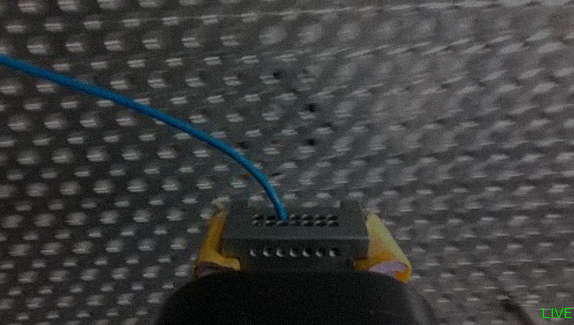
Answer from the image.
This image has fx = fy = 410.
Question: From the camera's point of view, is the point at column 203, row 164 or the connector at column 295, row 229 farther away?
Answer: The point at column 203, row 164

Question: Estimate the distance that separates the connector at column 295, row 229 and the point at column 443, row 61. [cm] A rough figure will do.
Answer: 15 cm

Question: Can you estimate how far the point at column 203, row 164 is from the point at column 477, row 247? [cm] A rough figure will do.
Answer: 18 cm

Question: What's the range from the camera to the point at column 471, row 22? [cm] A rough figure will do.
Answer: 21 cm

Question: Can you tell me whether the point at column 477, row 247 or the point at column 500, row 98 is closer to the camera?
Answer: The point at column 500, row 98

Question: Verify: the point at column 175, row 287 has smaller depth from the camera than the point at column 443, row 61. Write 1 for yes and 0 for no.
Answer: 0

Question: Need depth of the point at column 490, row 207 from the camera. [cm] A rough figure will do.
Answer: 25 cm

